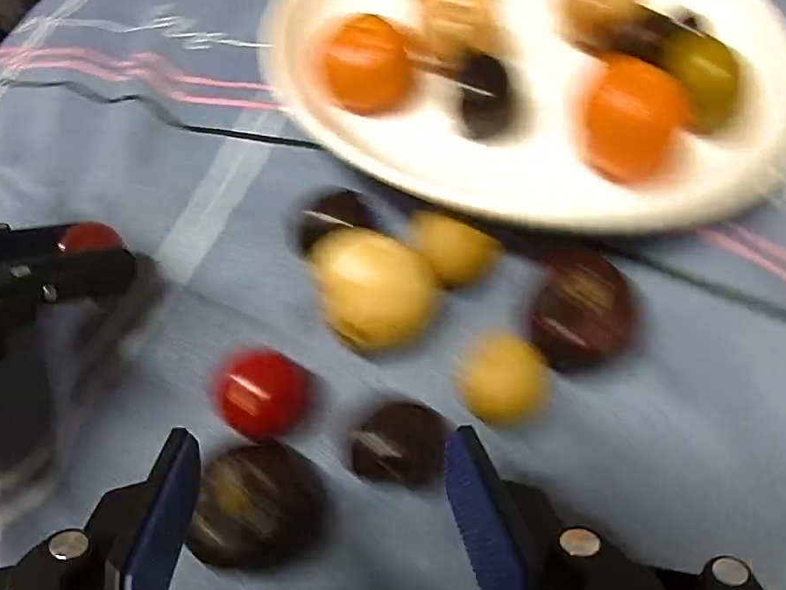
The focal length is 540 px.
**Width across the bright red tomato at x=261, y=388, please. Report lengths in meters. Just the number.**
0.030

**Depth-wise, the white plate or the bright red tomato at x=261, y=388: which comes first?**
bright red tomato

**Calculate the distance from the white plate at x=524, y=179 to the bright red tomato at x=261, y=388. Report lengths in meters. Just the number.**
0.125

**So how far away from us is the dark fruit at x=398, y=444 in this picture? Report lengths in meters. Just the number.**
0.152

